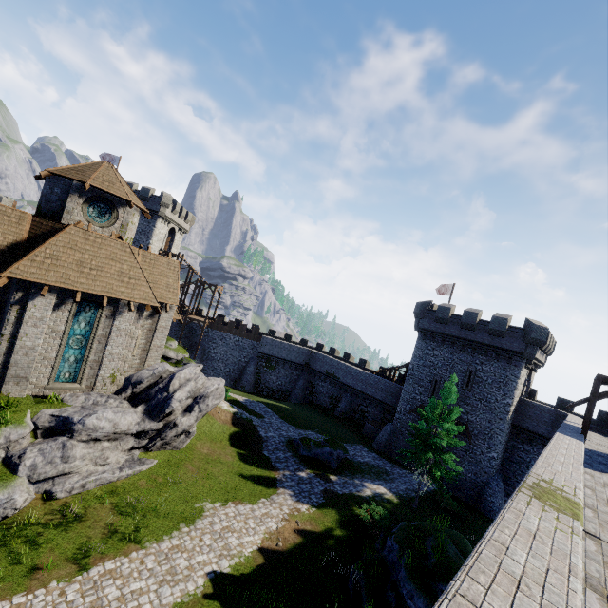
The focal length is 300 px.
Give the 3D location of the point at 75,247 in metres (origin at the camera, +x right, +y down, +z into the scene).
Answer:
(-12.40, -3.07, 16.50)

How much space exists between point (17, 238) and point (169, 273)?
8.54 m

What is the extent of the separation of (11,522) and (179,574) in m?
7.21

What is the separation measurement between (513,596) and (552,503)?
374 cm

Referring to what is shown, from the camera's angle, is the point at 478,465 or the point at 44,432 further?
the point at 478,465

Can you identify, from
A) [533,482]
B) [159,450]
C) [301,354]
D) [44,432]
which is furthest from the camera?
[301,354]

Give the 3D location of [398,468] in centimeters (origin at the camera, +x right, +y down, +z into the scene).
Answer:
(933, 1627, 3002)

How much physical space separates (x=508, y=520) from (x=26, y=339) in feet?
65.0

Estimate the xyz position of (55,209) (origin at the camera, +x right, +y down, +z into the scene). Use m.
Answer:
(-14.89, -5.66, 18.22)

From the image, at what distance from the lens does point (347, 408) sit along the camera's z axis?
4094cm

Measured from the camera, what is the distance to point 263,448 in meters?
25.5

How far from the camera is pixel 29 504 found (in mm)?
13375

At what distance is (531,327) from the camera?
2642 cm

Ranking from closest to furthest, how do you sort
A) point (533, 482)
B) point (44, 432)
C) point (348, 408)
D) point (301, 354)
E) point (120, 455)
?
point (533, 482), point (44, 432), point (120, 455), point (348, 408), point (301, 354)

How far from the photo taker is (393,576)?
47.2 ft

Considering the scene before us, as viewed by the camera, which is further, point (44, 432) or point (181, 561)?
point (44, 432)

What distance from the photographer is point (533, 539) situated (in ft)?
14.1

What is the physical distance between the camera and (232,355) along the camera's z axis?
157 feet

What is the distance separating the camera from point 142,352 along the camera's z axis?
22094 millimetres

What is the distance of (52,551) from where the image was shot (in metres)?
12.2

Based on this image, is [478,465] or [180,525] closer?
[180,525]

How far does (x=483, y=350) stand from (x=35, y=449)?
33.4m

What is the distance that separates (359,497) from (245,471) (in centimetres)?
870
